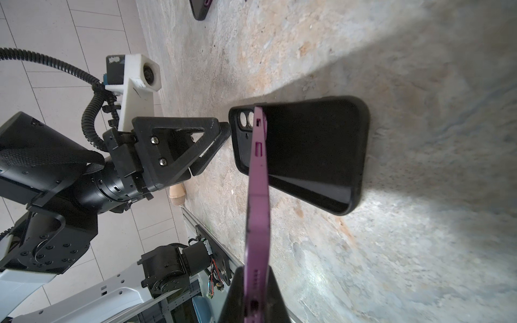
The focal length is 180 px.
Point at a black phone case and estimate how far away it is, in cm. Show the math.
Position in the image: (324, 131)
Edges: (298, 102), (302, 199)
Span in pixels = sqrt((302 - 298)^2 + (199 - 102)^2) = 97 px
Physical span ≈ 7.1 cm
Distance = focal length * physical span / span in pixels = 180 * 7.1 / 97 = 13.2 cm
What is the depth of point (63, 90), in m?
0.510
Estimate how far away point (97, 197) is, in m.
0.214
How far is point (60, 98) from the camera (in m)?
0.509
